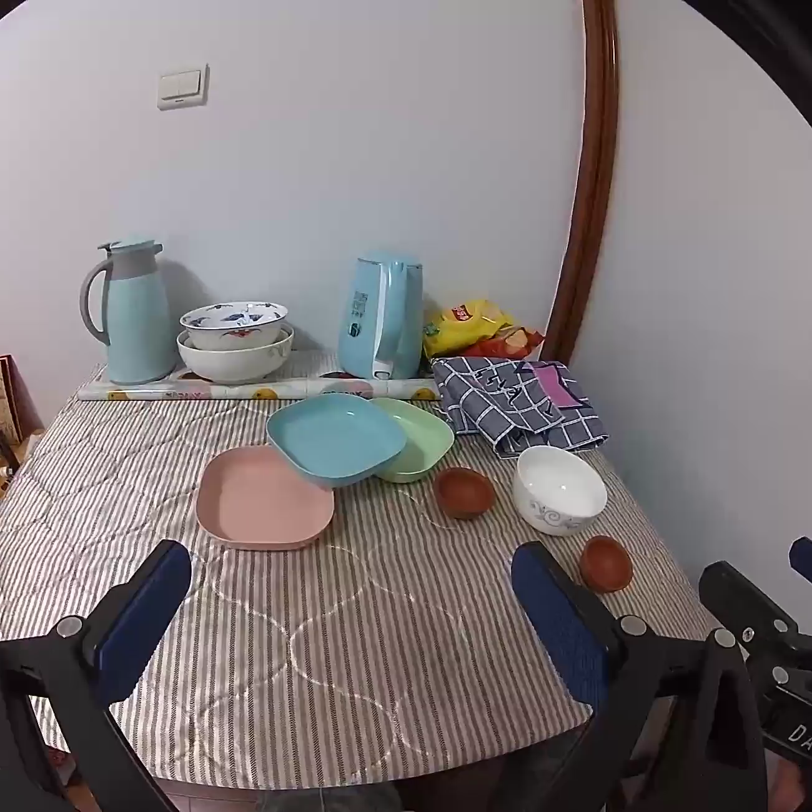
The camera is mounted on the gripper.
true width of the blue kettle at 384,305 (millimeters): 130
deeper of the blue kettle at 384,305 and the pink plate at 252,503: blue kettle
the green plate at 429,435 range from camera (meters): 0.523
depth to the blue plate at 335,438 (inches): 18.0
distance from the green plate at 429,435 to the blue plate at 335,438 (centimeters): 14.2
